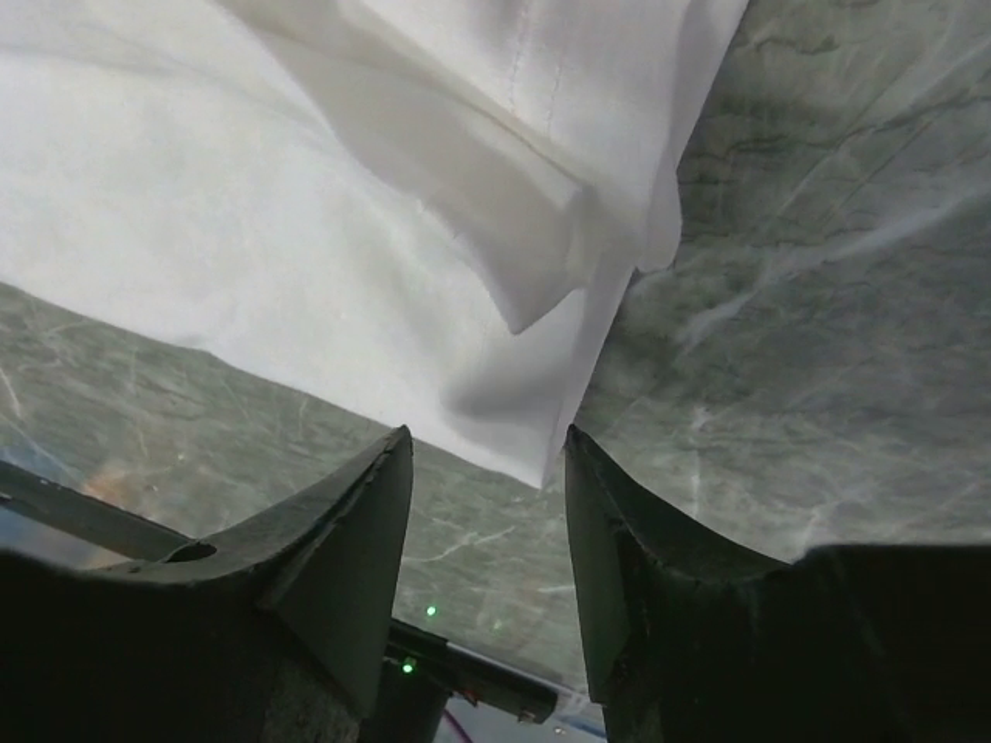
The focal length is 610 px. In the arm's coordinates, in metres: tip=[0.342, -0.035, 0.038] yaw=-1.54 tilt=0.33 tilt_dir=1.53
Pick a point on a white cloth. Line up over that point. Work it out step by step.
White cloth: at (163, 192)
Spot straight below the gripper: (499, 412)
Offset right in the image ≈ -0.094 m
Offset up in the image ≈ 0.039 m
Image right, in the arm's axes = (cos(yaw), sin(yaw)) = (cos(-1.54), sin(-1.54)) = (0.031, -1.000)
Image up, in the arm's axes = (-sin(yaw), cos(yaw)) = (1.000, 0.031)
Move = offset right * image right + offset up * image up = -0.094 * (0.031, -1.000) + 0.039 * (1.000, 0.031) = (0.036, 0.095) m
Target = tip + move = (0.342, -0.035) + (0.036, 0.095) = (0.378, 0.060) m
Length of the move = sqrt(0.036^2 + 0.095^2) = 0.102 m
Already lined up (within 0.02 m)? 0.102 >= 0.02, so no
